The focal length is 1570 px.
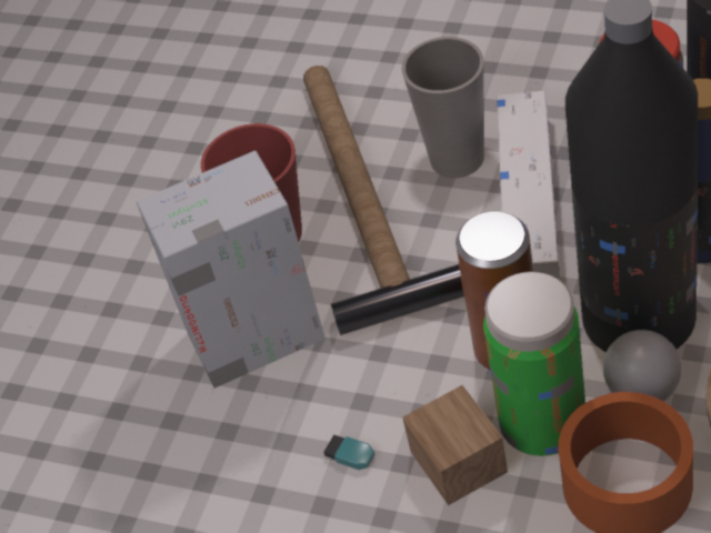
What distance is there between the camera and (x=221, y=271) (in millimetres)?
1149

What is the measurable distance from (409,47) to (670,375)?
472mm

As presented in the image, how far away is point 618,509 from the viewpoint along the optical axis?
106.2cm

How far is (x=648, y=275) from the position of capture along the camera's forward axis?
1.112m

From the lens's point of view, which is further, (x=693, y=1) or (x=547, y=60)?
(x=547, y=60)

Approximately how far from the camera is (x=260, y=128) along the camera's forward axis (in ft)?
4.218

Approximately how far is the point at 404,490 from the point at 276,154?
12.39 inches

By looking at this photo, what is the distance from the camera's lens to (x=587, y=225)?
3.608 feet

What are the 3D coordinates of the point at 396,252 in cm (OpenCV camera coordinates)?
(3.3, -1.1, 126.8)

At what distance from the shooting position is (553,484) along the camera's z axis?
1.130 meters

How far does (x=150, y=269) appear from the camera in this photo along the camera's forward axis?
1329 millimetres

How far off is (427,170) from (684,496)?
399 millimetres

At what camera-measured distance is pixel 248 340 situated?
1.213m

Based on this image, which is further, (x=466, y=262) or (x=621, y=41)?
(x=466, y=262)

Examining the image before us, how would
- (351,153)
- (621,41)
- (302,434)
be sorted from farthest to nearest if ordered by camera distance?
(351,153)
(302,434)
(621,41)

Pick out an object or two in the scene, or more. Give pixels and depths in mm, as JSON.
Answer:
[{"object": "hammer", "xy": [372, 227], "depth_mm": 1286}, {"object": "cup", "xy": [450, 109], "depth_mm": 1269}, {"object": "jar", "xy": [533, 360], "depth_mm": 1053}]

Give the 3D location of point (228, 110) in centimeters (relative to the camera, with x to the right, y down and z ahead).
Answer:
(-11.7, -14.3, 144.2)

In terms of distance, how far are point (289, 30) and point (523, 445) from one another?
0.543m
